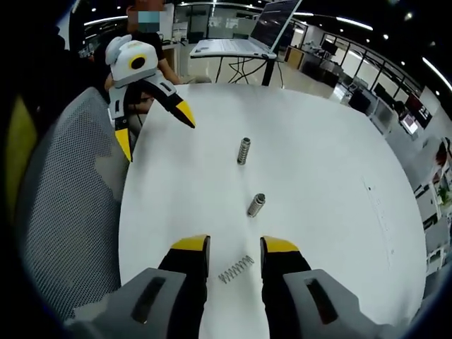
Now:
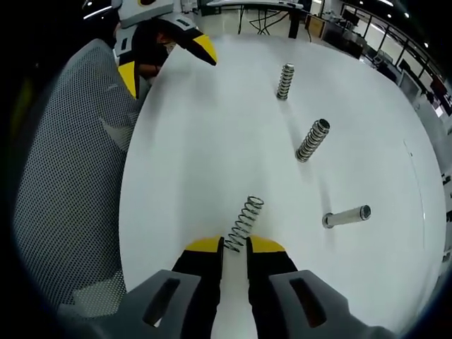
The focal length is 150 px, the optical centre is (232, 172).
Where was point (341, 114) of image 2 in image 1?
[294, 169]
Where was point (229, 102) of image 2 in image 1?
[200, 166]
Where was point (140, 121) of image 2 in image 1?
[130, 176]
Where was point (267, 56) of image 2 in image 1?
[237, 112]
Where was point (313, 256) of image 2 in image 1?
[259, 282]
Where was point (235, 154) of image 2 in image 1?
[202, 212]
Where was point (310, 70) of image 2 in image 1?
[274, 125]
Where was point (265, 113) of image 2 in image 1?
[226, 177]
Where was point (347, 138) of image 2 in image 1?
[296, 192]
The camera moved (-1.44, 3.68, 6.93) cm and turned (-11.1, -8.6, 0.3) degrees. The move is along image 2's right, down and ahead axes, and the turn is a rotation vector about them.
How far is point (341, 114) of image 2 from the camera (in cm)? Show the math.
Same point in image 1: (294, 169)
Lens distortion: too large to triangulate
Estimated depth ≈ 18.6 cm
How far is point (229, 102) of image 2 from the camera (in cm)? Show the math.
Same point in image 1: (200, 166)
Lens distortion: too large to triangulate
Estimated depth ≈ 19.2 cm
